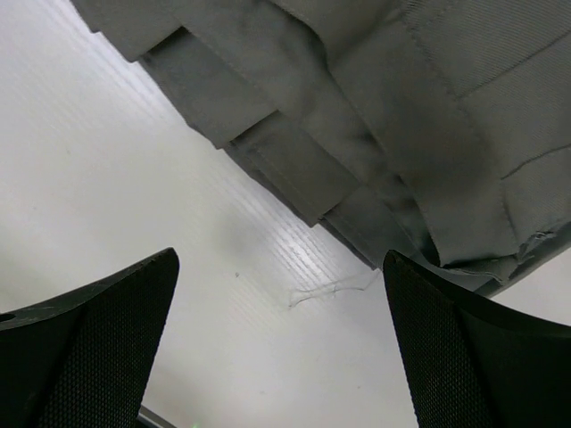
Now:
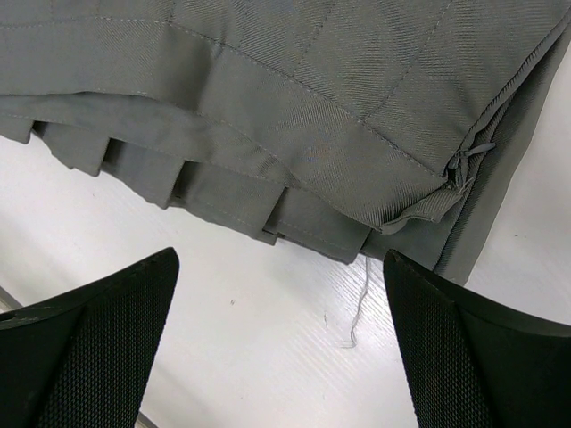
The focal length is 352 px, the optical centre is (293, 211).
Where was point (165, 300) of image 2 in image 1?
on the gripper
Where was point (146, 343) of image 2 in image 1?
on the gripper
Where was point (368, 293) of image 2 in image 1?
hidden
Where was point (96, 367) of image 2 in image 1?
on the gripper
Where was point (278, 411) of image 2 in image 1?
[270, 371]
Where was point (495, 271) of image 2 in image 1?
hidden
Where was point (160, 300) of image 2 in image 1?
on the gripper
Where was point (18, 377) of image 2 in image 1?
on the gripper
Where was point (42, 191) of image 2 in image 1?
out of view
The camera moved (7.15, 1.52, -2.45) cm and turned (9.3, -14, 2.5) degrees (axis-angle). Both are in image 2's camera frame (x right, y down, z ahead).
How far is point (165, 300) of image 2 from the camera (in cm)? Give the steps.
In image 1: it moves with the camera, so can't triangulate
Depth ≈ 13.4 cm
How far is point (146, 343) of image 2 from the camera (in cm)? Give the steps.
In image 1: it moves with the camera, so can't triangulate
Depth ≈ 11.8 cm
